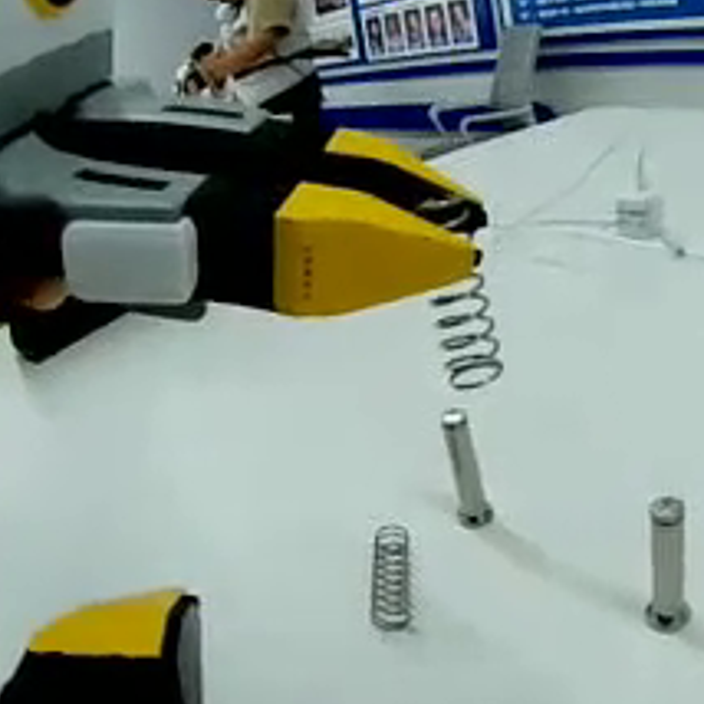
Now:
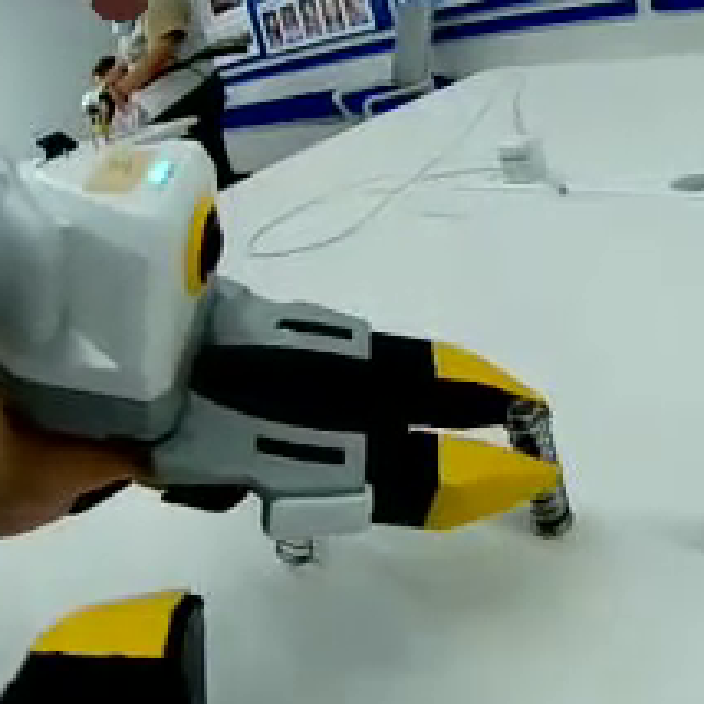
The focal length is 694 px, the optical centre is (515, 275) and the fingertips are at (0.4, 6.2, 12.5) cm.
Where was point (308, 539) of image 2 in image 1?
[406, 605]
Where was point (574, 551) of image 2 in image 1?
[685, 645]
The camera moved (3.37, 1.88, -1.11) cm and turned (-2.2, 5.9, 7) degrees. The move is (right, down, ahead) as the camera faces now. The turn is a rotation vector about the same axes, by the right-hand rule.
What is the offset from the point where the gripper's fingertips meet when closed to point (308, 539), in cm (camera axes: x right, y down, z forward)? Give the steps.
In image 1: (406, 605)
Lens distortion: too large to triangulate
Depth ≈ 26.9 cm
Right of the camera ≈ -8.8 cm
Down from the camera ≈ 11.2 cm
Offset = (right, down, depth) - fingertips = (-8.8, 11.2, 26.9) - (0.4, 6.2, 12.5) = (-9.2, 5.0, 14.4) cm
Would closing now pinch that exact spot? no
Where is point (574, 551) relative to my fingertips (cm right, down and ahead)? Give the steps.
In image 1: (685, 645)
Lens distortion: too large to triangulate
Depth ≈ 24.2 cm
Right of the camera ≈ 2.2 cm
Down from the camera ≈ 10.2 cm
Offset = (right, down, depth) - fingertips = (2.2, 10.2, 24.2) - (0.4, 6.2, 12.5) = (1.8, 4.0, 11.7) cm
Would closing now pinch that exact spot? no
